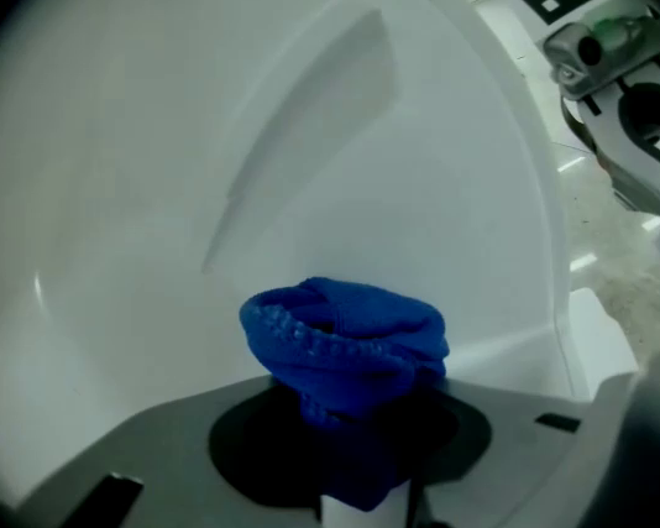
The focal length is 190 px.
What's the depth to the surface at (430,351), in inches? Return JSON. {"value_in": 2.8}
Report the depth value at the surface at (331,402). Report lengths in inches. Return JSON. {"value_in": 2.4}
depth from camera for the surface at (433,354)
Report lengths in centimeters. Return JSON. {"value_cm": 7.1}
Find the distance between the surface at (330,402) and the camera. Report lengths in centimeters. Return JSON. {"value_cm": 6.0}
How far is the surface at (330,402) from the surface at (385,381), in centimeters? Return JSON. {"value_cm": 2.2}
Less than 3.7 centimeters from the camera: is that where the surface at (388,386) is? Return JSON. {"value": false}
